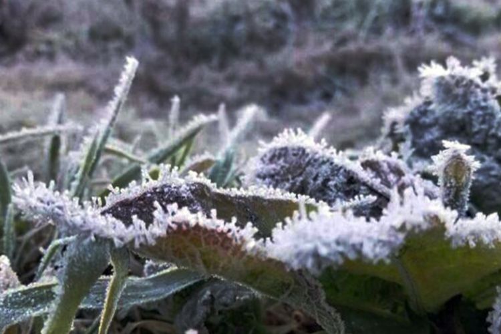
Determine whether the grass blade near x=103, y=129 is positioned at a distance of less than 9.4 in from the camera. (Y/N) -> N
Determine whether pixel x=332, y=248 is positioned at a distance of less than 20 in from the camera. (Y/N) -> Y
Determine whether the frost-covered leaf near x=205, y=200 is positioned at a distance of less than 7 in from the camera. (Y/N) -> N
